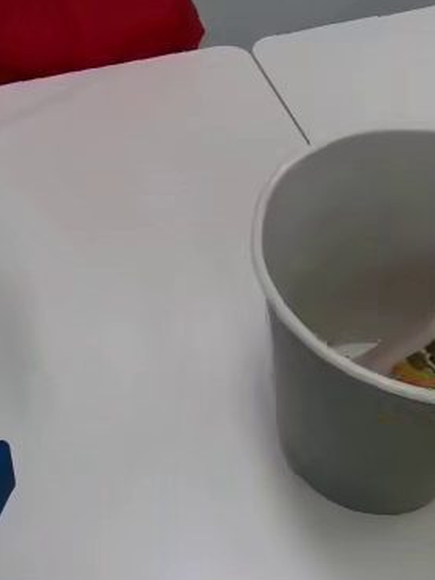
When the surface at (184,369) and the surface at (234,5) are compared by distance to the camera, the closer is the surface at (184,369).
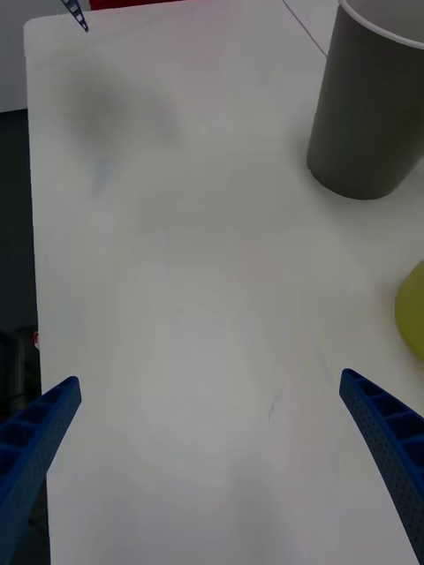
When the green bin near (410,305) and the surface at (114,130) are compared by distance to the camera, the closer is the green bin near (410,305).
